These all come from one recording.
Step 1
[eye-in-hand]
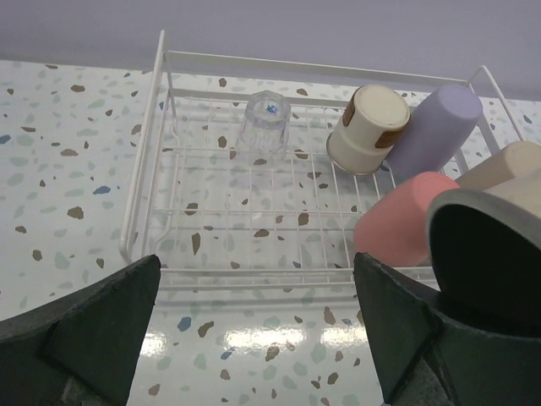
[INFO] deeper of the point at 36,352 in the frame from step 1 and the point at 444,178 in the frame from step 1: the point at 444,178 in the frame from step 1
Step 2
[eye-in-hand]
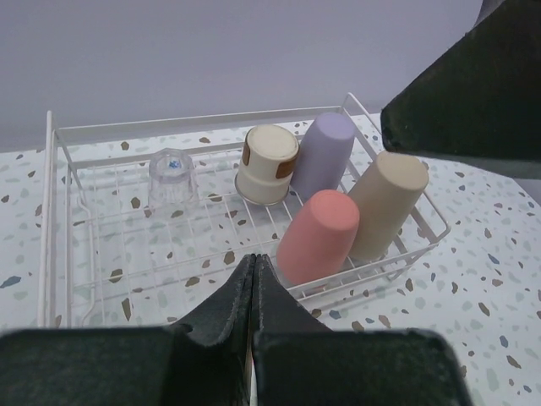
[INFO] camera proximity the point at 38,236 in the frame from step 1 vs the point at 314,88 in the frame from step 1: the point at 38,236 in the frame from step 1
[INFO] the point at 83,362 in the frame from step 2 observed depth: 3.1 centimeters
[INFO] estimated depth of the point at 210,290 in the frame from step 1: 36.2 centimeters
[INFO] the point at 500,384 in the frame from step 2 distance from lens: 40.7 centimeters
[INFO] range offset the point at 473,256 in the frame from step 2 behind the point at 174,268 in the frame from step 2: 11.0 centimeters
